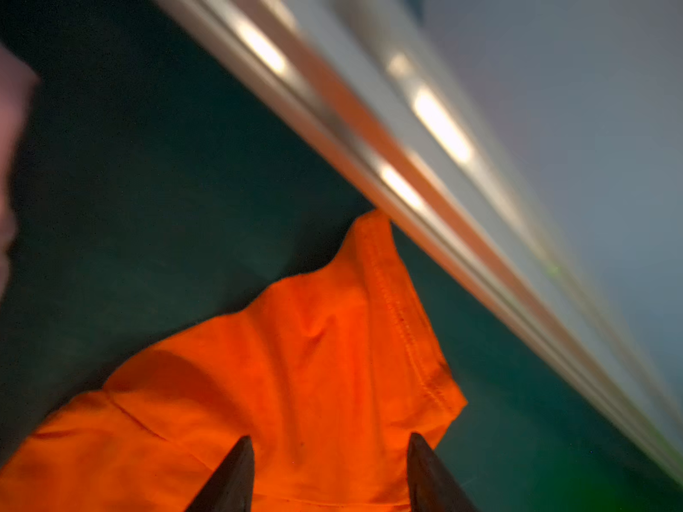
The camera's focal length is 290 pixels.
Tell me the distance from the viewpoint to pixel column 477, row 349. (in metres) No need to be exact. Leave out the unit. 0.24
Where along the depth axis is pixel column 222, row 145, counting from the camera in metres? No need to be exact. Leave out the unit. 0.14
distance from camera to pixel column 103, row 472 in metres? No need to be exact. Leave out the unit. 0.12
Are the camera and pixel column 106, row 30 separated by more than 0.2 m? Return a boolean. false
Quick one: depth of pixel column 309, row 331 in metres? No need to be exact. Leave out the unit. 0.17
